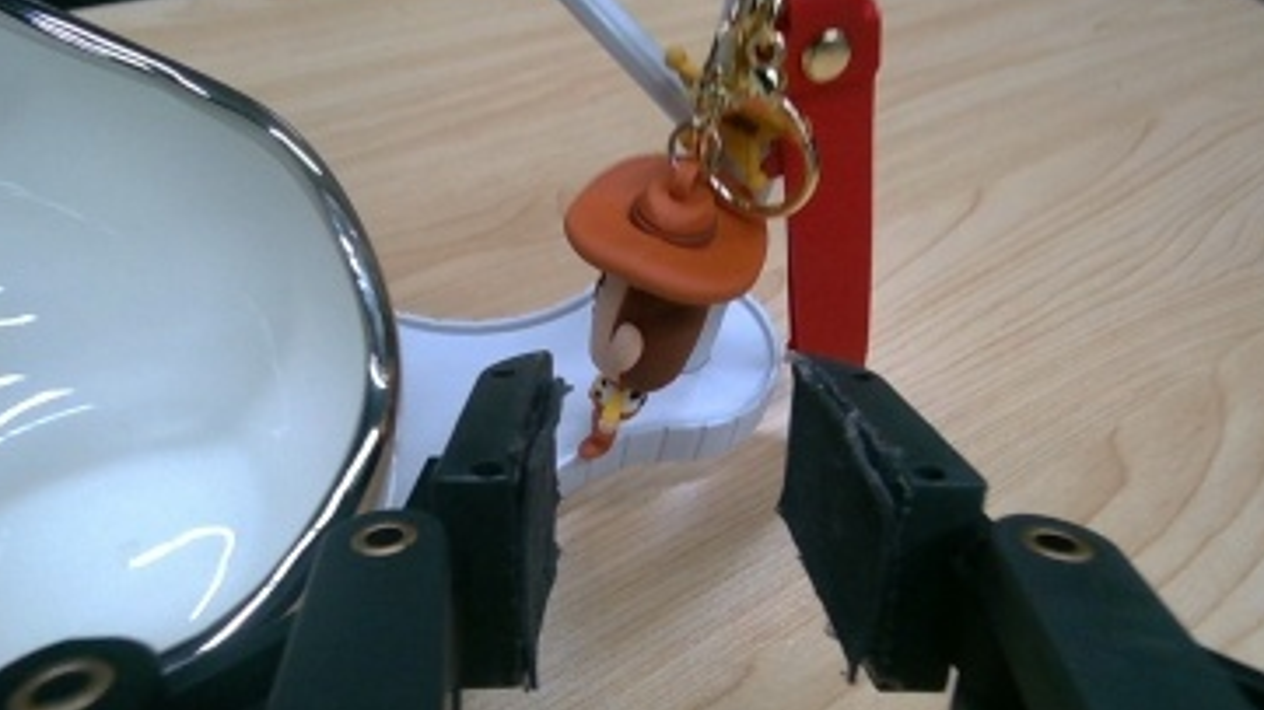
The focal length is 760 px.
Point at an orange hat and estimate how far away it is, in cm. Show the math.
Location: (663, 278)
Endpoints: (587, 185), (747, 286)
Apparent size = √((747 − 587)² + (286 − 185)²) = 189 px
Physical size ≈ 3.5 cm
Depth = focal length × physical size / apparent size = 760 × 3.5 / 189 = 14.1 cm
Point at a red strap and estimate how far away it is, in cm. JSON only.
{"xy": [828, 166], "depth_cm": 13.9}
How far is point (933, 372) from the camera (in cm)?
22.9
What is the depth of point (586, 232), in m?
0.132
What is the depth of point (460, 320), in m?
0.224
